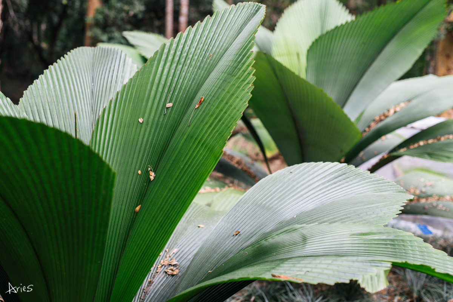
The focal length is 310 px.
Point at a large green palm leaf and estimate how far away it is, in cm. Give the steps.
Location: (77, 89)
Edges: (30, 119), (127, 57)
Apparent size = √((127 - 30)² + (119 - 57)²) = 115 px
Real size ≈ 38.6 cm
Distance from the camera = focal length · real size / apparent size = 310 · 38.6 / 115 = 104.1 cm
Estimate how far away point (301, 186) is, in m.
0.998
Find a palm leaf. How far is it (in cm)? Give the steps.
Location: (287, 204)
Edges: (182, 276), (383, 179)
Apparent size = √((383 - 182)² + (276 - 179)²) = 223 px
Real size ≈ 68.1 cm
Distance from the camera = focal length · real size / apparent size = 310 · 68.1 / 223 = 94.7 cm
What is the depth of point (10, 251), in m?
0.663
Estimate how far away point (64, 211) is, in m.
0.590
